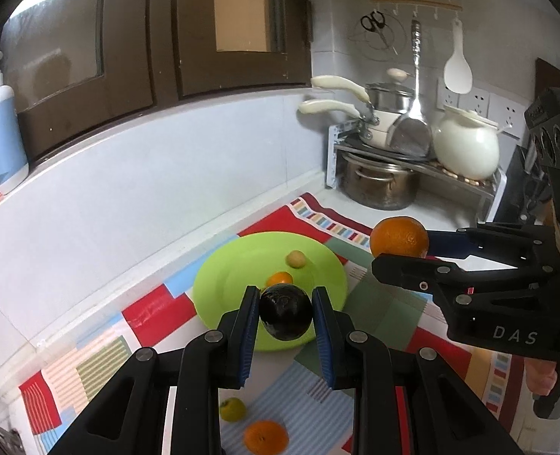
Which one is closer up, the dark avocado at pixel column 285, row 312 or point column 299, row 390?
Going with the dark avocado at pixel column 285, row 312.
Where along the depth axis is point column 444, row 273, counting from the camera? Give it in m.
About 0.090 metres from the camera.
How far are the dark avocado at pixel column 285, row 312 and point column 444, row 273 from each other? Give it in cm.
I'd say 8.1 centimetres.
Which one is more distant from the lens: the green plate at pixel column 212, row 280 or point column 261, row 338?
The green plate at pixel column 212, row 280 is further away.
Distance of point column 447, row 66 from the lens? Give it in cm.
Looks like 31.3 centimetres.
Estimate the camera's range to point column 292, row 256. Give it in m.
0.352 metres from the camera.
